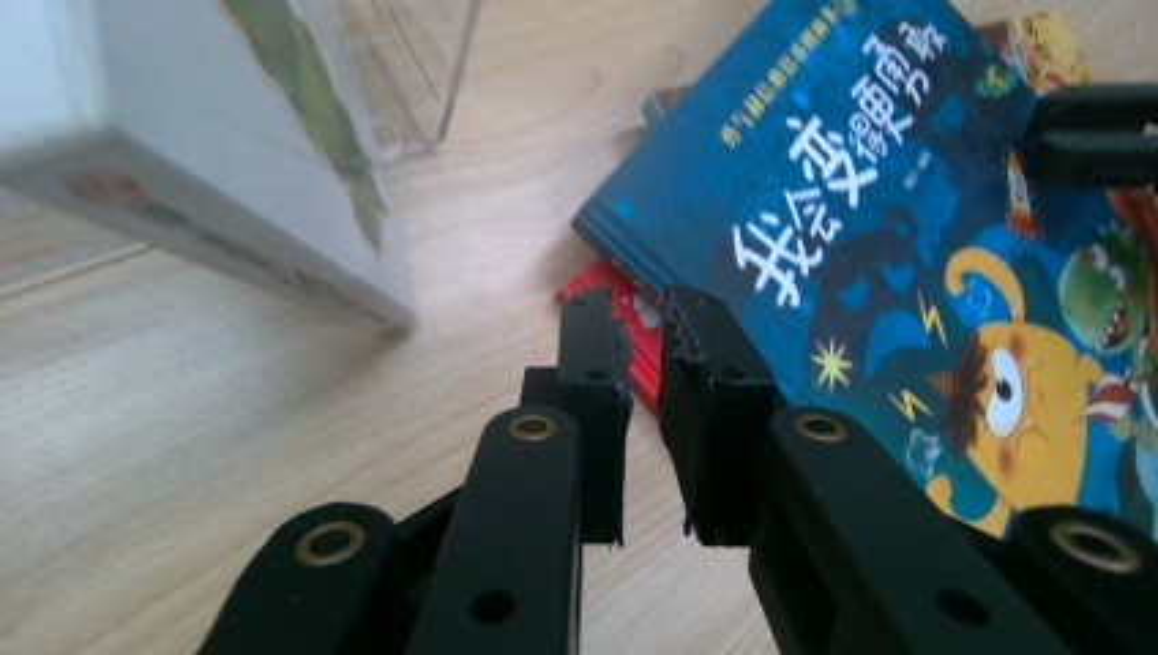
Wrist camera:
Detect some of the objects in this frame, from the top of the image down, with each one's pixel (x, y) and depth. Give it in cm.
- clear acrylic stand: [405, 58]; 21.2 cm
- black plastic part: [1077, 135]; 24.7 cm
- white box: [236, 137]; 8.5 cm
- blue children's book: [845, 176]; 22.9 cm
- red book: [643, 320]; 20.6 cm
- black plastic part: [572, 339]; 11.2 cm
- black plastic part: [716, 397]; 9.2 cm
- black plastic part: [509, 566]; 6.3 cm
- black plastic part: [899, 577]; 6.0 cm
- black plastic part: [1093, 577]; 6.3 cm
- black plastic part: [329, 579]; 6.3 cm

